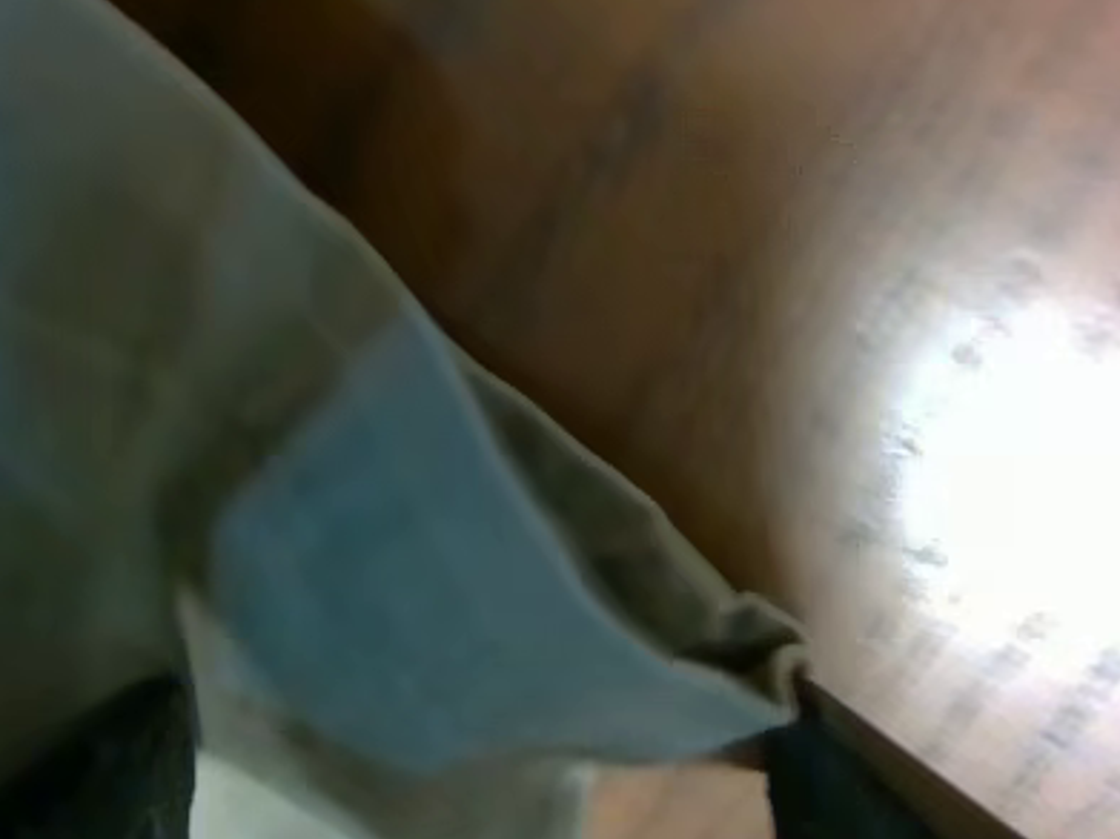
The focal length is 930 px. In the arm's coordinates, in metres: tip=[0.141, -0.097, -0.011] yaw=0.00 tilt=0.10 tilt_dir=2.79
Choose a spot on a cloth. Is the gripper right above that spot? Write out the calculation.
Cloth: pixel (27, 402)
Going straight down, the gripper lands at: (481, 746)
Offset right in the picture ≈ -0.042 m
Offset up in the picture ≈ 0.037 m
Picture right, in the arm's axes = (cos(yaw), sin(yaw)) = (cos(0.00), sin(0.00)) = (1.000, 0.000)
Picture up, in the arm's axes = (-sin(yaw), cos(yaw)) = (0.000, 1.000)
Move = offset right · picture right + offset up · picture up = -0.042 · (1.000, 0.000) + 0.037 · (0.000, 1.000) = (-0.042, 0.037) m
New position = tip + move = (0.141, -0.097) + (-0.042, 0.037) = (0.099, -0.060) m
Length of the move = √((-0.042)² + 0.037²) = 0.056 m
Lined up (within 0.02 m)? 0.056 ≥ 0.02, so no
